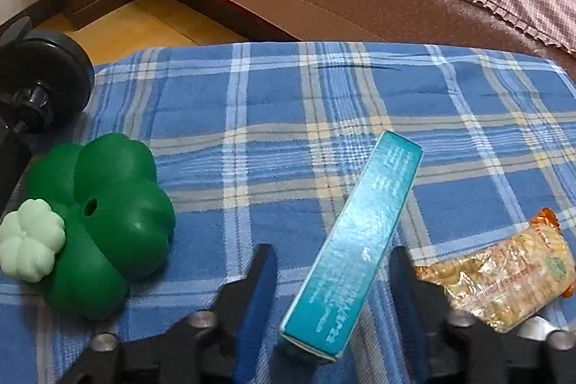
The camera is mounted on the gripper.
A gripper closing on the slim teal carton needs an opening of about 0.02 m.
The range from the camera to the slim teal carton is 0.09 m.
